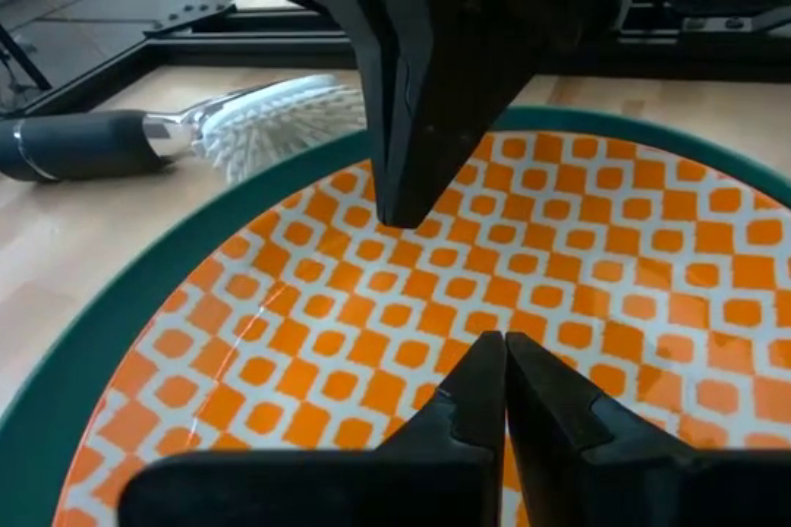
Is the target, the glossy orange-checked round plate @ (649, 293), left or right of where the fingers are? Format: JSON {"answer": "right"}
What advance is still needed to bring the fingertips level with the glossy orange-checked round plate @ (649, 293), in centimeters? Format: JSON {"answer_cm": 5.2}
